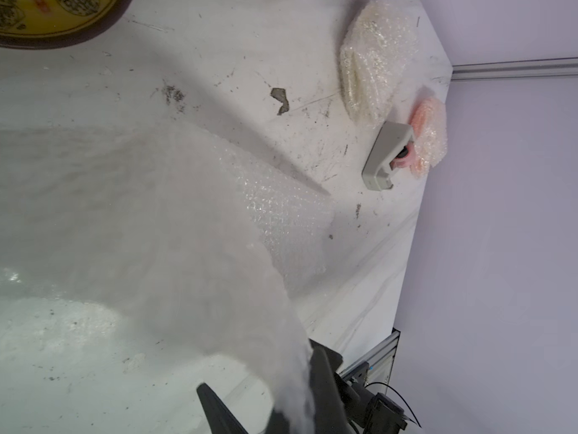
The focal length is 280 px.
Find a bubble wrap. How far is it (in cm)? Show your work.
Position in the image: (379, 48)
Edge pixels: (348, 114), (398, 6)
Size in pixels = sqrt((398 - 348)^2 + (114 - 6)^2) = 119 px
Real size ≈ 15.1 cm
Depth = focal length * real size / size in pixels = 280 * 15.1 / 119 = 35.5 cm
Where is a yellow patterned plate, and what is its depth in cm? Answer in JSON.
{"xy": [29, 3], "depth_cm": 15.1}
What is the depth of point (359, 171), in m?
0.45
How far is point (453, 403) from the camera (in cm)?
74.4
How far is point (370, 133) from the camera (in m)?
0.45
